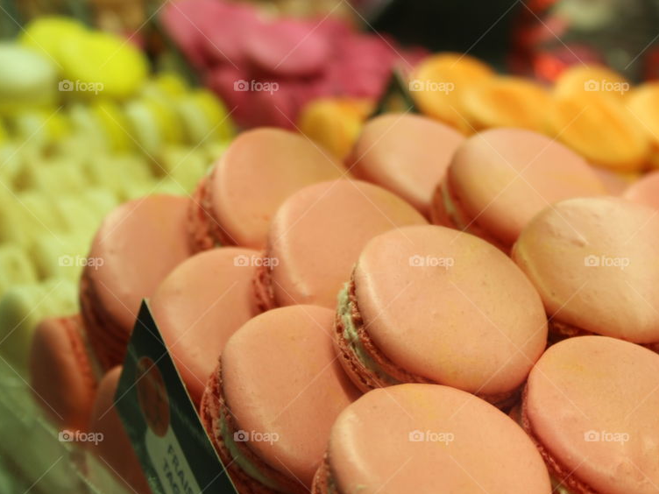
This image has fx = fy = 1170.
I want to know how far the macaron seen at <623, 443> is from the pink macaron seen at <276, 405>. 6.9 centimeters
